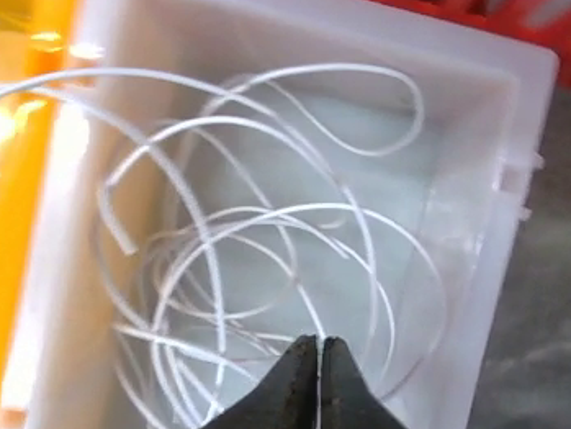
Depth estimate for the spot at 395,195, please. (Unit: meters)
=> about 0.239m
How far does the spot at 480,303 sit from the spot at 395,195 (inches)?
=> about 3.2in
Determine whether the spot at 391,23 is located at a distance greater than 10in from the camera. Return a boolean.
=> false
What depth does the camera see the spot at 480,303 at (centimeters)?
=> about 16.3cm
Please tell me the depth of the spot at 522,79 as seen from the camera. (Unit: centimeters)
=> about 16.5cm
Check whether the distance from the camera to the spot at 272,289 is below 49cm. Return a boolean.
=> true
